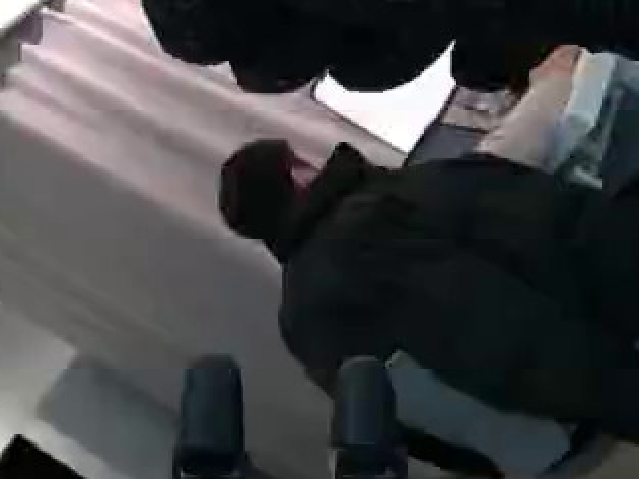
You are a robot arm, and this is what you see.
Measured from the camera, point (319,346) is 103.8 cm away.
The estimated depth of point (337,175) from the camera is 123.7 cm.
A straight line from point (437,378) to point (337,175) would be 39.1 cm long.
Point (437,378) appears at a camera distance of 96.2 cm.
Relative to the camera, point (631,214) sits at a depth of 98.7 cm.
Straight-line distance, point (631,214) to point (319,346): 40.8 cm.
